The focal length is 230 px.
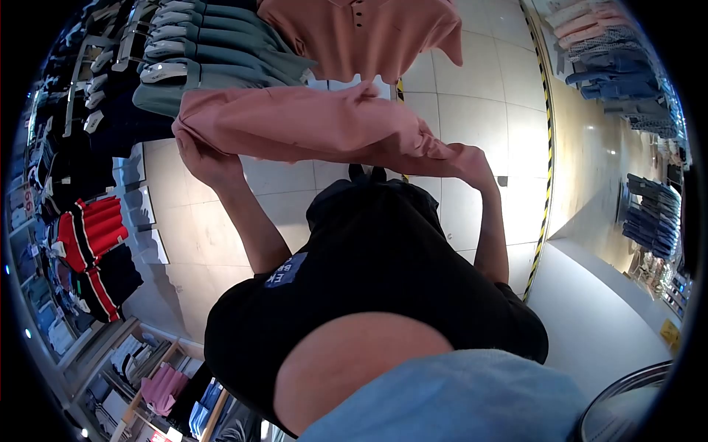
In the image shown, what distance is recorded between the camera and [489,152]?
1309mm

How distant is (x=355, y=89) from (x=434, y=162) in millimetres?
252

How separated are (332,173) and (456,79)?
3.495ft

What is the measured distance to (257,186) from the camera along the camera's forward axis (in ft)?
4.63

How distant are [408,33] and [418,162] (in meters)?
0.35

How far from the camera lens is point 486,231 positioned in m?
0.45

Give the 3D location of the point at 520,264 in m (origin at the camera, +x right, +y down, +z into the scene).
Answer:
(1.851, 0.435, 1.963)

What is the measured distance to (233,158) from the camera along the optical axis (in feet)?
1.03

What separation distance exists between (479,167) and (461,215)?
115.4 centimetres

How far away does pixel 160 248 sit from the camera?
1.50m

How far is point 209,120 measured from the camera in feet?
0.78

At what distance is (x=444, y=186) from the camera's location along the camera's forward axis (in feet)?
4.54

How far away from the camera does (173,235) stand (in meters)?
1.50

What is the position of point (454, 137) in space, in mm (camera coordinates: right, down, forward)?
(704, -604, 1368)

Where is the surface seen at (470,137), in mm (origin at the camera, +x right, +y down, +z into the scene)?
(813, -604, 1330)

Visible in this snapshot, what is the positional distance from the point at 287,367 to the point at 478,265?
452mm

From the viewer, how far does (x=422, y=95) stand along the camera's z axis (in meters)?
1.28
